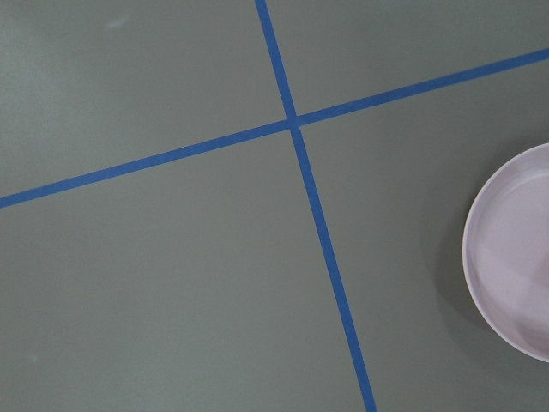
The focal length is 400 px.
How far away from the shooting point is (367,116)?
1.262ft

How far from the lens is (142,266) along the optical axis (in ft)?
1.28

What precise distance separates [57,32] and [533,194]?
0.49 metres

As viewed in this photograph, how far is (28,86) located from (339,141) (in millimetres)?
316

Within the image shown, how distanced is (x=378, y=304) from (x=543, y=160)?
0.20 m

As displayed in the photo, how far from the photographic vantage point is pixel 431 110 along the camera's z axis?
38.2 centimetres

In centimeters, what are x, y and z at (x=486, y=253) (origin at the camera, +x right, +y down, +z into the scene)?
(19.8, 4.3, 37.1)

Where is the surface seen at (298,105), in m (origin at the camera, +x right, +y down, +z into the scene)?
(0.023, -0.100, 0.388)

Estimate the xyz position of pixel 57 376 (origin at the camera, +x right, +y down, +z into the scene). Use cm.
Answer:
(-21.5, 16.7, 39.3)

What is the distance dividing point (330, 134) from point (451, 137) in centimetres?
11.5

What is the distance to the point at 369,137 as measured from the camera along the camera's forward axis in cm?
38.4

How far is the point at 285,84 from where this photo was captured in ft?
1.27

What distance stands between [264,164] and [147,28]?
0.585 ft

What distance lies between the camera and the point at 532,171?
366 millimetres

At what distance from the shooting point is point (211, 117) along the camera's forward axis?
39.0 cm

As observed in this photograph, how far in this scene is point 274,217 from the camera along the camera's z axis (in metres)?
0.39

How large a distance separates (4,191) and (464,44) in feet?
1.56

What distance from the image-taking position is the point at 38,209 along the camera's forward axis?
1.300ft
